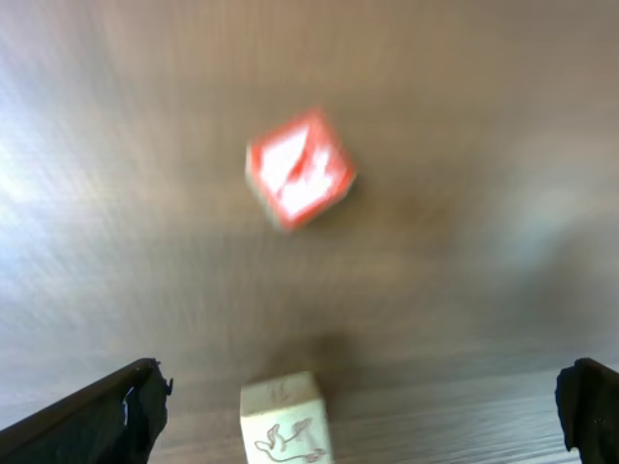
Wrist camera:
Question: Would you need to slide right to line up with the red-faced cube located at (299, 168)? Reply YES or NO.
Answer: NO.

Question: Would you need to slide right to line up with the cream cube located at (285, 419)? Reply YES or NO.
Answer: NO.

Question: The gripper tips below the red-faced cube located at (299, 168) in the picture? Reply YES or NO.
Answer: YES.

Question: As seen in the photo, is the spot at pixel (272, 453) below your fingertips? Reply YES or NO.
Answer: YES.

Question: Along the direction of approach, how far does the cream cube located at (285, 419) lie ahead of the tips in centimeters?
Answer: 4.0 centimetres.

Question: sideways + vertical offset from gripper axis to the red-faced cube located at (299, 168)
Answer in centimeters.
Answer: 2.5 centimetres left; 2.5 centimetres up.

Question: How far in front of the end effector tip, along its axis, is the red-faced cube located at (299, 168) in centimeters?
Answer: 8.0 centimetres.

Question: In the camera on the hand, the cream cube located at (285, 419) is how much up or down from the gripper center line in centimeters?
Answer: 6.1 centimetres down.

